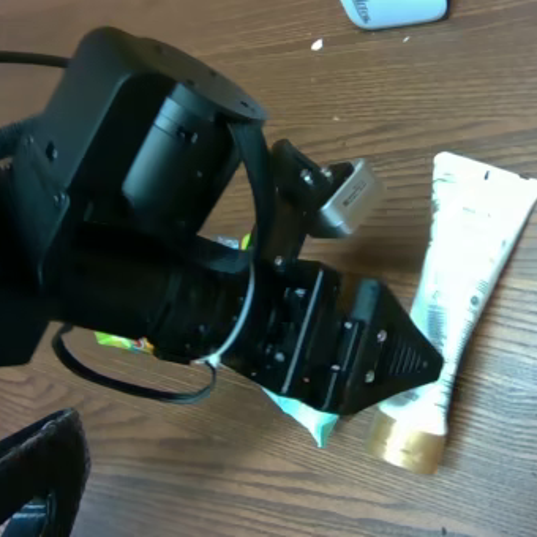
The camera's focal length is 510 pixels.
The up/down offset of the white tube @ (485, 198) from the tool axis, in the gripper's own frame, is 41 millimetres down.
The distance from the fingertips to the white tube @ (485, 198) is 281 millimetres.
